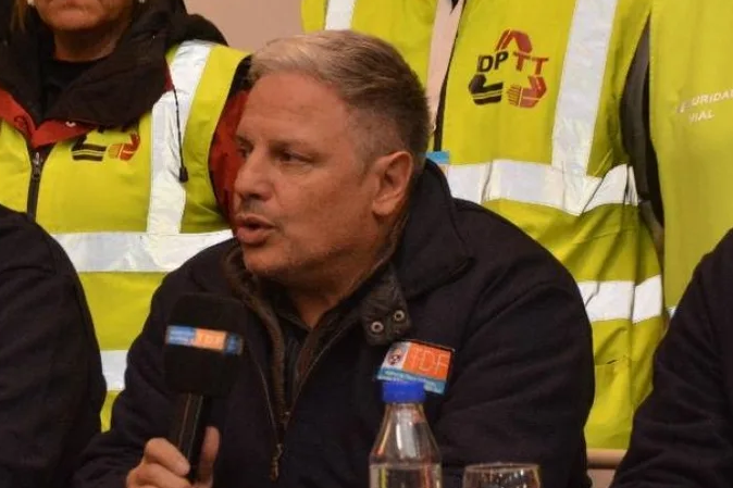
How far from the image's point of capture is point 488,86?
314 inches

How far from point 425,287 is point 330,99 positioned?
14.5 inches

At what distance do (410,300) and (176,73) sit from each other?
8.05ft

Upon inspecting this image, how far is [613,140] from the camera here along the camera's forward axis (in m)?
7.87

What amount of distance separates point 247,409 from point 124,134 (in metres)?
2.26

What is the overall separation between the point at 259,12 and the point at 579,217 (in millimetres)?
3266

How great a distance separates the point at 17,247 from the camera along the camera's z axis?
642 centimetres

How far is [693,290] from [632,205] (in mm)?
2231

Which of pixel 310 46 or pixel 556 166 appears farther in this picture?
pixel 556 166

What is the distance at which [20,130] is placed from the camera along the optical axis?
26.5 feet

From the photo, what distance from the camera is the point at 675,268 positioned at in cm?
733

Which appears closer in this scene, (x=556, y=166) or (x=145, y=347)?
(x=145, y=347)

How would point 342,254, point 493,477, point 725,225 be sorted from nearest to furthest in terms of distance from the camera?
point 493,477 < point 342,254 < point 725,225

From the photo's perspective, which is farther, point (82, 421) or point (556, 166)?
point (556, 166)

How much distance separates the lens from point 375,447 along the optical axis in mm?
4586

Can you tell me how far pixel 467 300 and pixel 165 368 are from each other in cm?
92

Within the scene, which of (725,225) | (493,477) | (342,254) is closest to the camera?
(493,477)

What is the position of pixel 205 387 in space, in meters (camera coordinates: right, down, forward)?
(-0.23, 0.20, 4.89)

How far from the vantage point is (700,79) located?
7.23 m

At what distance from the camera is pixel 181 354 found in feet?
16.0

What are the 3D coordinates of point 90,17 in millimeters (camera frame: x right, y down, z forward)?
(-634, -520, 8080)

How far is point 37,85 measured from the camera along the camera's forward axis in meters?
8.19

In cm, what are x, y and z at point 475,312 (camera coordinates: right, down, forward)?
(18, 11, 574)
